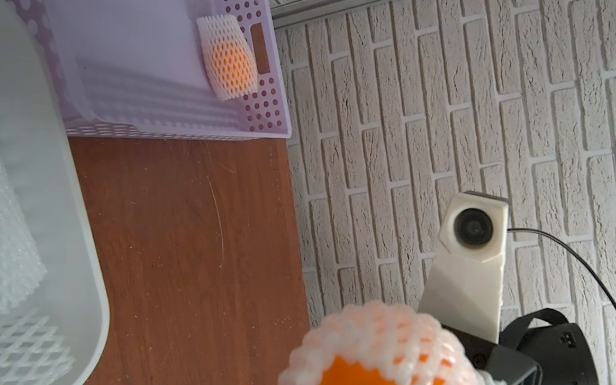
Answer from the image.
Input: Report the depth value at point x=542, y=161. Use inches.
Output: Close to 23.2 inches.
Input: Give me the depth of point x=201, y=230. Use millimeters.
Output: Roughly 480 millimeters from the viewpoint.
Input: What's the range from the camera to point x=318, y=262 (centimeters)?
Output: Roughly 77.1 centimeters.
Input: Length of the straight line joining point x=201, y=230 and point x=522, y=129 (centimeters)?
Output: That's roughly 56.1 centimeters.
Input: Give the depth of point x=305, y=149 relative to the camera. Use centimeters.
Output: Approximately 78.1 centimeters.
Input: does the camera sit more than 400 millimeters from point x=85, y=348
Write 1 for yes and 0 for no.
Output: 0
